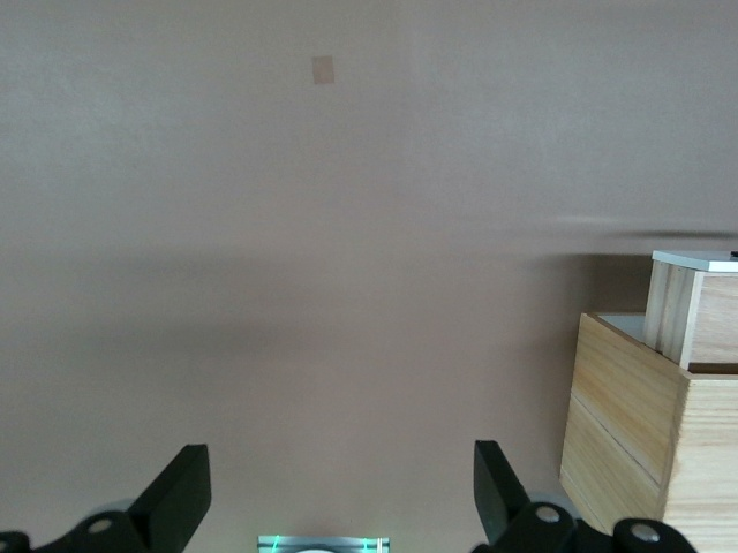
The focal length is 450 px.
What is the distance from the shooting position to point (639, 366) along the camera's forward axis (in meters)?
0.456

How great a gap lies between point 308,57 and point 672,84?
42.6 cm

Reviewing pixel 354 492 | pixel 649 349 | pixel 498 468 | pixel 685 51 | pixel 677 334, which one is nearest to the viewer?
pixel 498 468

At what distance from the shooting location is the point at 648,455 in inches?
17.13

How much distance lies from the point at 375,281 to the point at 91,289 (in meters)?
0.366

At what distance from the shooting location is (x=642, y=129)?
530 millimetres

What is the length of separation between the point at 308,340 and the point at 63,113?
0.398 metres

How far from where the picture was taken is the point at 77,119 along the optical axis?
523 millimetres

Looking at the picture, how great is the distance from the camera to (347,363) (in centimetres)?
59.8

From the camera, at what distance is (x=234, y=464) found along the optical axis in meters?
0.634

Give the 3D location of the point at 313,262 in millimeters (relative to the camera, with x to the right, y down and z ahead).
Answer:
(-75, -24, 565)

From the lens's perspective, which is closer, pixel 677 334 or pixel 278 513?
pixel 677 334

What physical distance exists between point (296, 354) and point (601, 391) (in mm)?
380

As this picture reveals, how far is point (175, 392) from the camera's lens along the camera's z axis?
606 millimetres

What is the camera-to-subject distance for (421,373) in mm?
602

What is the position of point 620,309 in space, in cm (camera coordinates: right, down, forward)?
(32.6, 3.7, 58.3)

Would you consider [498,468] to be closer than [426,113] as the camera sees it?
Yes

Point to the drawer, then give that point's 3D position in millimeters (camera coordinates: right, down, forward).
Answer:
[692,307], at (285, 23, 394)
